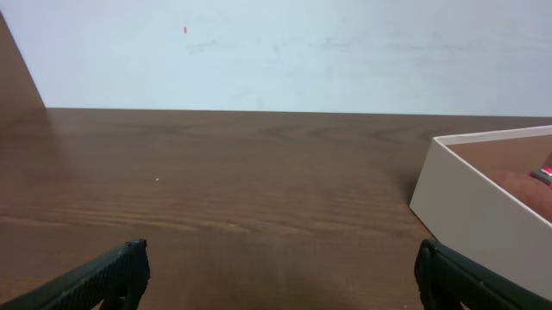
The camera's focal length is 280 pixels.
Is the box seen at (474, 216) still farther away than 9 centimetres along the line the tool tip is pointing? Answer yes or no. -> Yes.
State the lateral offset of the box with respect to the gripper tips. (Unit: centimetres) Roughly is fine. Say it as you would aloud. -> Right by eighteen centimetres.
